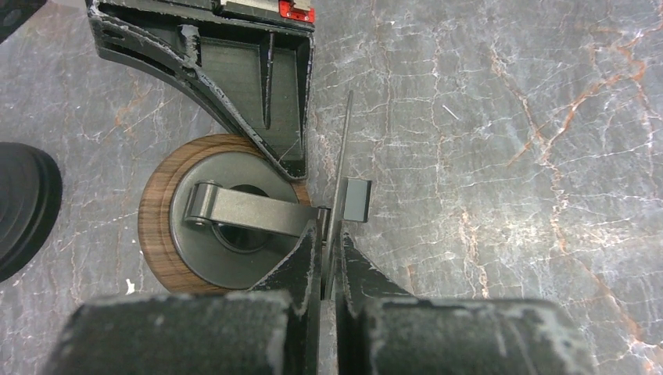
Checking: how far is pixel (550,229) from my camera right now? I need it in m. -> 0.186 meters
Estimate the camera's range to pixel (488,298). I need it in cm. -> 18.1 centimeters
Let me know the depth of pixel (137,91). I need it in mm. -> 274 millimeters
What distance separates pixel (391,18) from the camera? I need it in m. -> 0.251 meters
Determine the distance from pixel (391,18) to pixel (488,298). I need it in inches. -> 8.0 inches
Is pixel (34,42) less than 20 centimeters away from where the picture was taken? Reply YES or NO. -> NO
